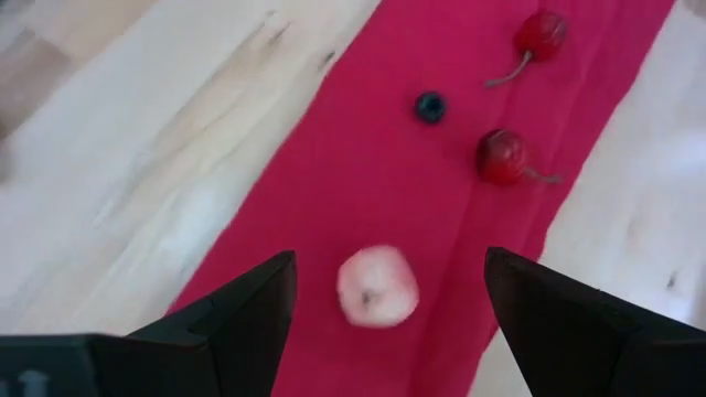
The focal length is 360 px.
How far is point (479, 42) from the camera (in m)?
0.19
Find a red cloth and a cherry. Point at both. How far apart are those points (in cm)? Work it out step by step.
Red cloth: pixel (368, 182), depth ≈ 16.2 cm
Cherry: pixel (501, 152), depth ≈ 16.2 cm
Gap across the image ≈ 6.2 cm
Depth gap = 16.2 − 16.2 = 0.0 cm
Straight-line distance = √(gap across the image² + depth gap²) = √(6.2² + 0.0²) = 6.2 cm
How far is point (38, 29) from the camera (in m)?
0.16
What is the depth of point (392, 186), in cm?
16.4
